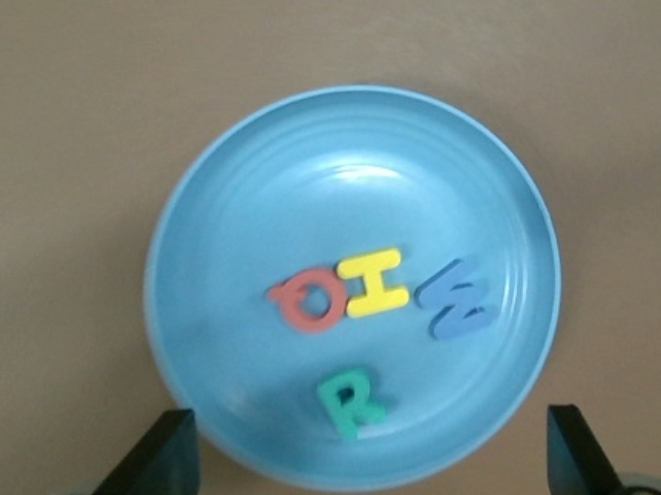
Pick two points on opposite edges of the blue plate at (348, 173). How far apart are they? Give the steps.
Real size: about 19.7 cm
Edge pixels: (229, 129), (477, 448)
Size in pixels = sqrt((477 - 229)^2 + (448 - 129)^2) = 404 px
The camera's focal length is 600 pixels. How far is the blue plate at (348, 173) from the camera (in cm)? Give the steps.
Distance = focal length * real size / size in pixels = 600 * 19.7 / 404 = 29.3 cm
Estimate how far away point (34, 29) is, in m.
0.27
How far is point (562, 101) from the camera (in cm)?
31.6
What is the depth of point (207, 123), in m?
0.29
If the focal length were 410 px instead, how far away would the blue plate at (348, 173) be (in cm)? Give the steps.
Distance = focal length * real size / size in pixels = 410 * 19.7 / 404 = 20.0 cm
